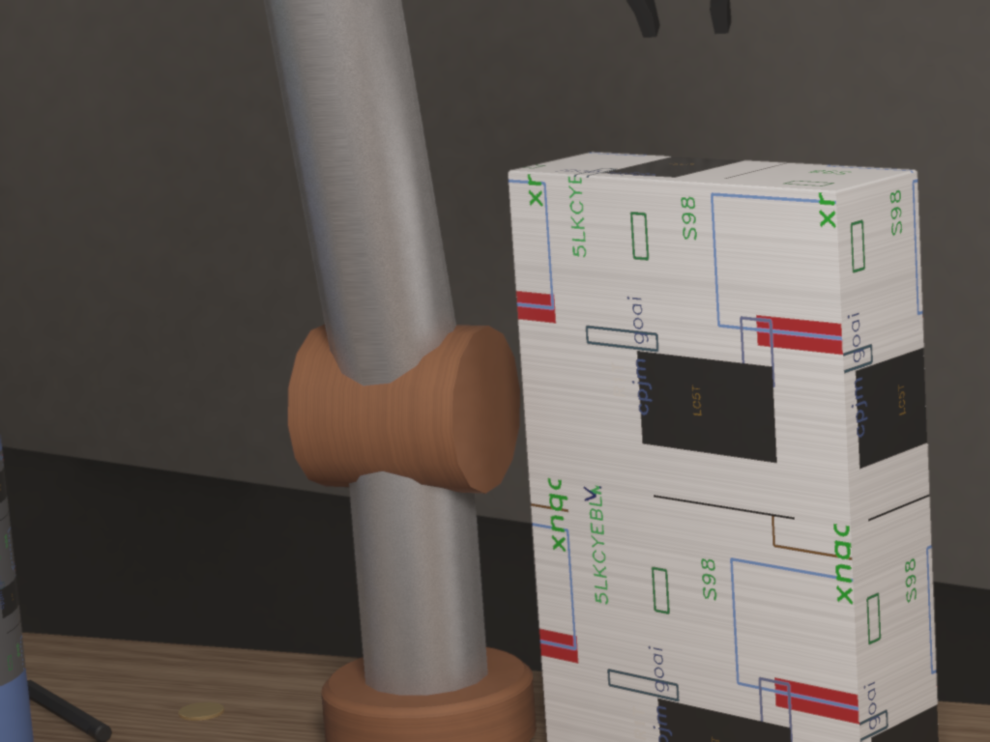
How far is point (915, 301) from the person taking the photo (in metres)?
1.24

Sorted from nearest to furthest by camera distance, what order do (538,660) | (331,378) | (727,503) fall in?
(727,503)
(331,378)
(538,660)

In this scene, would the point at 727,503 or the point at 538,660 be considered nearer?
the point at 727,503

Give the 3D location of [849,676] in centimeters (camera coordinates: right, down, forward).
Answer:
(15.5, 13.4, 124.1)

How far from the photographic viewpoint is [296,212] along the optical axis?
4.41 meters

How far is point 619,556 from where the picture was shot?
132.0cm

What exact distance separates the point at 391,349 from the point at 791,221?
0.22 meters

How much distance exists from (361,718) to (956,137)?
2414mm

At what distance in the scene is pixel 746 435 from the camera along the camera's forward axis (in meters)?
1.25

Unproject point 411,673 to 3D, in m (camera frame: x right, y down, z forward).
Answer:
(-0.041, 0.147, 1.376)

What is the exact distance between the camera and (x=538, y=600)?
1.36m

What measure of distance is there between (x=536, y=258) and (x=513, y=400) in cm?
9.9

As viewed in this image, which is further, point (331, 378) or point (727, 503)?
point (331, 378)

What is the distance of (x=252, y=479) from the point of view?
459.3cm

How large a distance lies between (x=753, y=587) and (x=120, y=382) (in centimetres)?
355.7

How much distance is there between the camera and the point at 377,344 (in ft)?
4.37

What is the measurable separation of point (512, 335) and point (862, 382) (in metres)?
2.96

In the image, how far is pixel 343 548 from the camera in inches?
164.20

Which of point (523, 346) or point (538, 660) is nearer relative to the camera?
point (523, 346)

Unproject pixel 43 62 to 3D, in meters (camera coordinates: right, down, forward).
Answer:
(-0.748, -0.512, 4.699)

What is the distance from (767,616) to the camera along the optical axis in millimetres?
1266

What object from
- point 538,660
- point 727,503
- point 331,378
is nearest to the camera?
point 727,503

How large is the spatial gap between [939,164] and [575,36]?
0.60 m
